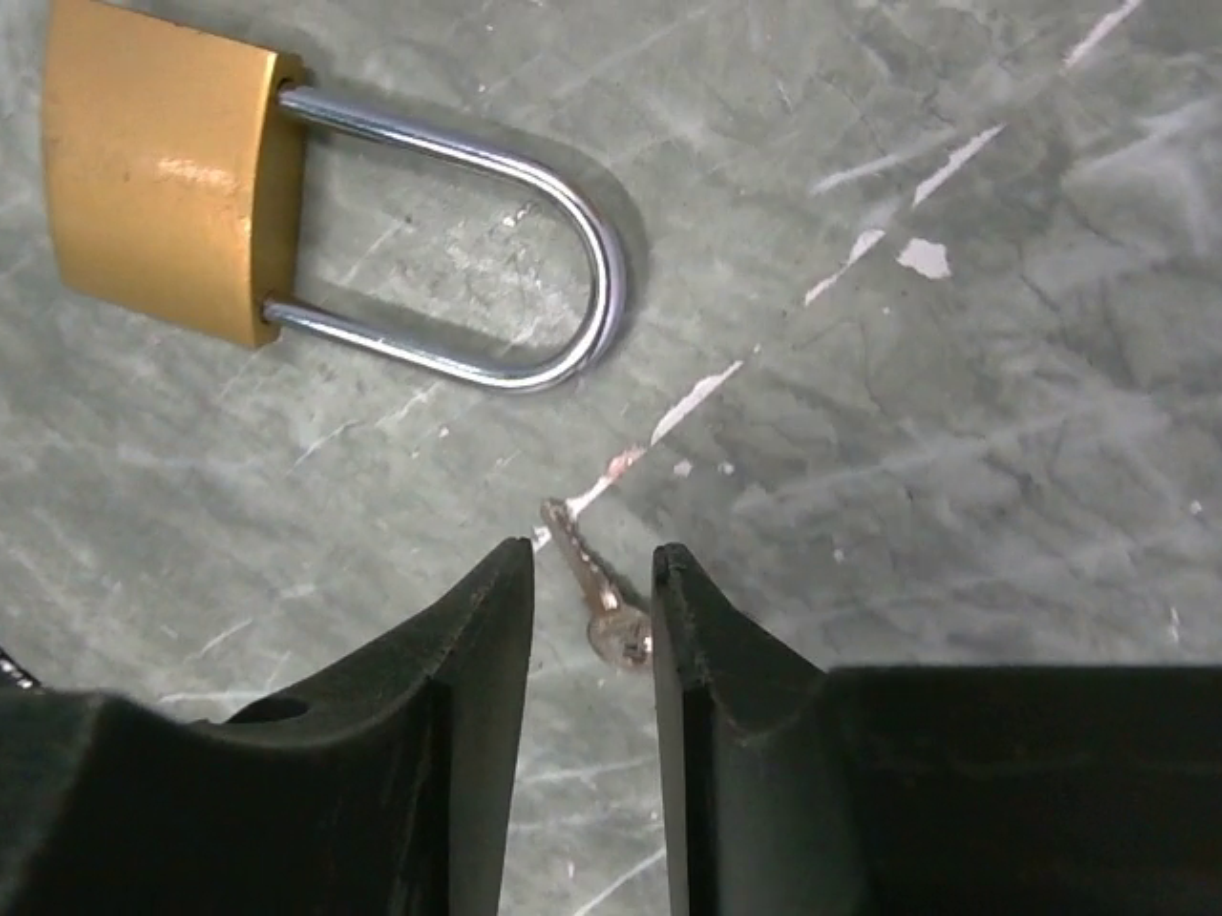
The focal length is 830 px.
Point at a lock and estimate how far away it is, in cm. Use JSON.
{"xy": [180, 109], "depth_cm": 14.9}
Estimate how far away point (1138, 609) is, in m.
0.16
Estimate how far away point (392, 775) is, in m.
0.06
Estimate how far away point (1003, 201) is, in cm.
13.8
